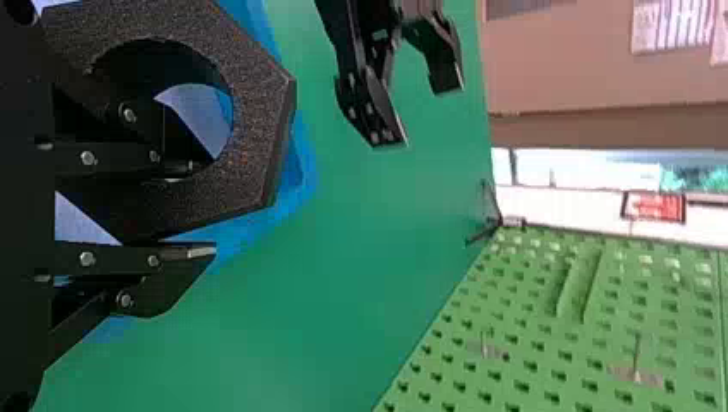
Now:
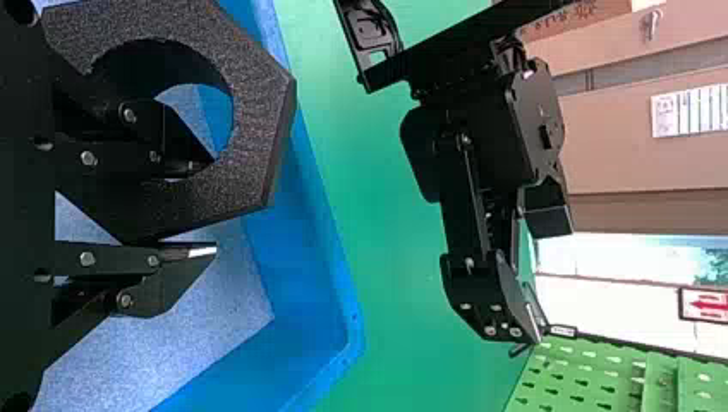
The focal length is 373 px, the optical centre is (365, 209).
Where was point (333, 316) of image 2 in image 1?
[291, 162]
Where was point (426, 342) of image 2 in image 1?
[385, 218]
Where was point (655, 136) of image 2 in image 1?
[633, 52]
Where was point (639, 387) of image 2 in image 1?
[569, 264]
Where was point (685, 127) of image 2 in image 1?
[663, 42]
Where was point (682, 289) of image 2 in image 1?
[628, 193]
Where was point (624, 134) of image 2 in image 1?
[603, 49]
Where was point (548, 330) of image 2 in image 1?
[501, 222]
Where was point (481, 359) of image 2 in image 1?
[437, 240]
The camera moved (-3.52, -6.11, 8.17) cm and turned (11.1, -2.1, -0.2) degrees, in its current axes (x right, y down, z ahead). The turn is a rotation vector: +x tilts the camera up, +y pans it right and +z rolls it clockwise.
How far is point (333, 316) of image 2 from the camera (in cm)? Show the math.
In image 1: (291, 162)
Lens distortion: small
Without the rotation = (291, 162) rotated by (-11.1, 2.1, 0.2) degrees = (306, 234)
Disparity in y = 234 - 316 = -82 px
Pixels from centre = 234 - 209 = 25 px
Depth = (focal length × move down - pixels from centre × move ahead) / disparity = (373 × (-6.11) - 25 × 8.17) / (-82) = (-2279.03 - 204.25) / (-82) = -2483.28 / (-82) = 30.3 cm
